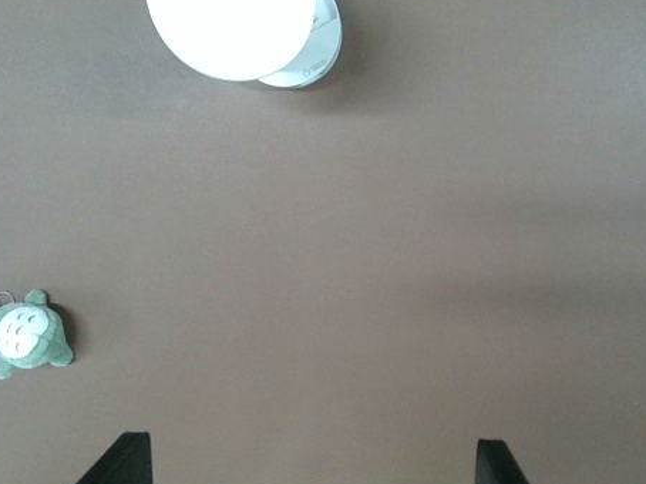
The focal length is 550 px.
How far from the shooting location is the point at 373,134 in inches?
24.49

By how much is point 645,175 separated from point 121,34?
0.605 m

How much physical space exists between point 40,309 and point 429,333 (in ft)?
1.530

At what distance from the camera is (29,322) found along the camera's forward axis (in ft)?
2.137

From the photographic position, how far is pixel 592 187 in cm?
61.3

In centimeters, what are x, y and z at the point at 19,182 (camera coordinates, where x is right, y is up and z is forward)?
(-35.8, 6.9, 66.7)

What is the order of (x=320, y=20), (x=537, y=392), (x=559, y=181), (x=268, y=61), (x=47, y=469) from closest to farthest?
(x=268, y=61) → (x=320, y=20) → (x=559, y=181) → (x=537, y=392) → (x=47, y=469)

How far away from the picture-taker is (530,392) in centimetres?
66.9

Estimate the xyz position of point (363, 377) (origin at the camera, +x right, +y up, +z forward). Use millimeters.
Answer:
(51, -170, 683)

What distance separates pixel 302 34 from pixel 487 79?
0.897 ft

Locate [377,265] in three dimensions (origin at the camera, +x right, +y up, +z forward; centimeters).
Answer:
(6.5, -2.8, 65.2)

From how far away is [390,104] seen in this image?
61.4 cm

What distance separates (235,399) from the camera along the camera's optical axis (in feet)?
2.308

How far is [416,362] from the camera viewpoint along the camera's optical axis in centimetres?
67.3

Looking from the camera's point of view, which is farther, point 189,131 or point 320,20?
point 189,131

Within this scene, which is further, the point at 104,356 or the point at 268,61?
the point at 104,356

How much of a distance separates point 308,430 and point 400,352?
0.160 meters

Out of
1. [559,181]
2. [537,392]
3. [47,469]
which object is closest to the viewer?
[559,181]

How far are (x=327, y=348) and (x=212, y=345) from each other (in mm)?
144

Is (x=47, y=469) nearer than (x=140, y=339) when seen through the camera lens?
No

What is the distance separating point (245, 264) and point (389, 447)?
0.985 ft

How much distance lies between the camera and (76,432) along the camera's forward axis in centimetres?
73.3

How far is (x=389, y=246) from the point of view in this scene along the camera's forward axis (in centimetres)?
64.6
